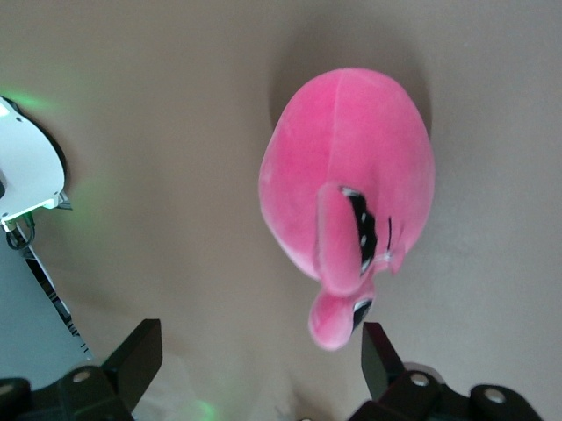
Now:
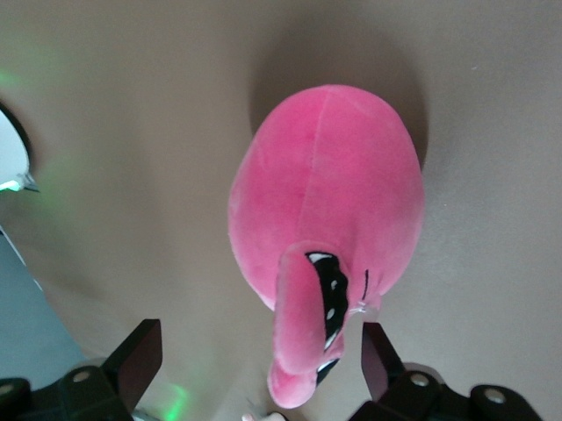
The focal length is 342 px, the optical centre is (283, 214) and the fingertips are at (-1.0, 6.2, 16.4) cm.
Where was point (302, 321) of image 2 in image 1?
[341, 235]
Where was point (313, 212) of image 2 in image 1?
[338, 165]
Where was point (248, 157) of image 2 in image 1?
[275, 134]
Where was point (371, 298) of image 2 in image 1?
[396, 248]
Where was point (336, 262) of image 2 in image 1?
[364, 201]
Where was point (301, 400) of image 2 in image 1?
[341, 337]
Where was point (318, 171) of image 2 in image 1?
[339, 133]
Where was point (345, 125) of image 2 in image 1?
[359, 95]
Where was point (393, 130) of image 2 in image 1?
[401, 99]
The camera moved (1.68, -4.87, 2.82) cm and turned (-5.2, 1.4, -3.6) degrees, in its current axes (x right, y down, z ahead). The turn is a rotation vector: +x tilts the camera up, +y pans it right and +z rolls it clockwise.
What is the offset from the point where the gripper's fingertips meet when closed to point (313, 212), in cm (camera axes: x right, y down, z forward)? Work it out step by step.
Same point in image 1: (338, 165)
Lens distortion: small
With the camera's turn undone = (338, 165) rotated by (5.2, -1.4, 3.6) degrees = (334, 136)
Parallax in y = 136 − 212 = -76 px
Pixels from centre = 136 − 214 = -78 px
Depth = (focal length × move down − pixels from centre × move ahead) ÷ parallax = (342 × (-4.87) − (-78) × 2.82) ÷ (-76) = (-1665.54 − (-219.96)) ÷ (-76) = -1445.58 ÷ (-76) = 19.0 cm
Right of the camera = (x − centre x) × depth ÷ focal length = (313 − 283) × 19.0 ÷ 342 = 1.7 cm
Down from the camera = (y − centre y) × depth ÷ focal length = (212 − 214) × 19.0 ÷ 342 = -0.1 cm
From the fingertips = (right, down, depth) − fingertips = (1.7, -0.1, 19.0) − (-1.0, 6.2, 16.4) = (2.7, -6.3, 2.6) cm
Is that point where the fingertips would close? no
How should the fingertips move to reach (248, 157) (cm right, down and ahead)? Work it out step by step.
Same point in image 1: (275, 134)
Lens distortion: small
With the camera's turn undone = (275, 134) rotated by (5.2, -1.4, 3.6) degrees = (272, 100)
Parallax in y = 100 − 157 = -57 px
Pixels from centre = 100 − 214 = -114 px
Depth = (focal length × move down − pixels from centre × move ahead) ÷ parallax = (342 × (-4.87) − (-114) × 2.82) ÷ (-57) = (-1665.54 − (-321.48)) ÷ (-57) = -1344.06 ÷ (-57) = 23.6 cm
Right of the camera = (x − centre x) × depth ÷ focal length = (248 − 283) × 23.6 ÷ 342 = -2.4 cm
Down from the camera = (y − centre y) × depth ÷ focal length = (157 − 214) × 23.6 ÷ 342 = -3.9 cm
From the fingertips = (right, down, depth) − fingertips = (-2.4, -3.9, 23.6) − (-1.0, 6.2, 16.4) = (-1.4, -10.1, 7.2) cm
Is that point where the fingertips would close? no
